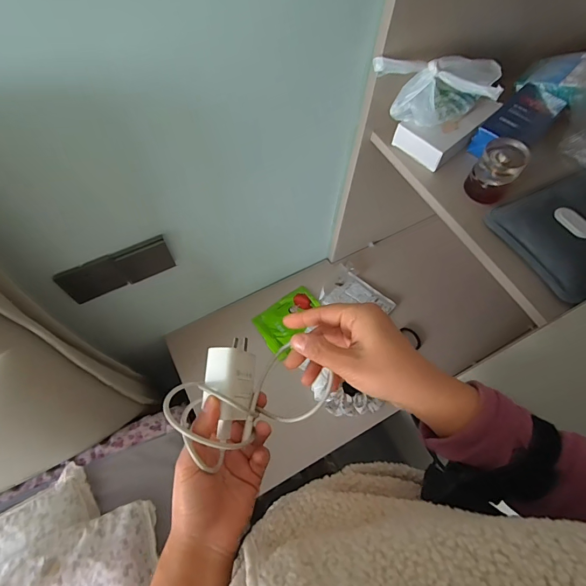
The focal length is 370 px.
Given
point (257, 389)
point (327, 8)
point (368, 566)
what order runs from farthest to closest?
1. point (327, 8)
2. point (257, 389)
3. point (368, 566)

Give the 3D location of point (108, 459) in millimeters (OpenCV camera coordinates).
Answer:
(-365, 330, 730)

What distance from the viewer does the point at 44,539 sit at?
0.62 m

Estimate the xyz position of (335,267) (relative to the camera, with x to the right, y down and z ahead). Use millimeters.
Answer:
(113, -67, 988)

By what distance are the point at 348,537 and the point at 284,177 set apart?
706 mm

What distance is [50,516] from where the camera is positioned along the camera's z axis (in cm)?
64.2

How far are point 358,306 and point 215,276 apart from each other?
26.85 inches

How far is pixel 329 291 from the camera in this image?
0.96 m

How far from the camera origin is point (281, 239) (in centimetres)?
90.9

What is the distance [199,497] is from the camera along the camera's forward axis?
0.954 ft

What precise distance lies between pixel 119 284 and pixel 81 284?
2.31 inches

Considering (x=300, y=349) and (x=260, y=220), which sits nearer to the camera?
(x=300, y=349)

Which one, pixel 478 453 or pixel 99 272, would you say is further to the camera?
pixel 99 272

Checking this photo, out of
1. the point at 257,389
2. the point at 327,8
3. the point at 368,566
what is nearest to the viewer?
the point at 368,566

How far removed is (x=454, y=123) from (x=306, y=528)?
59.9cm

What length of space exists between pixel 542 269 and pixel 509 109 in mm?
286

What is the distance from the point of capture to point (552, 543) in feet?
0.54

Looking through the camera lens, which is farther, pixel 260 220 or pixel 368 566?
pixel 260 220

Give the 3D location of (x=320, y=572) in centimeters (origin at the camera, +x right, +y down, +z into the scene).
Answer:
(1.4, 14.4, 19.0)

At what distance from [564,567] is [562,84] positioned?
72.2 cm

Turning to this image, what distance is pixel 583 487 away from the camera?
0.26 m

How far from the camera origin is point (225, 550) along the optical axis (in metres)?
0.29

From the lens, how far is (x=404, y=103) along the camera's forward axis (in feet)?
1.87
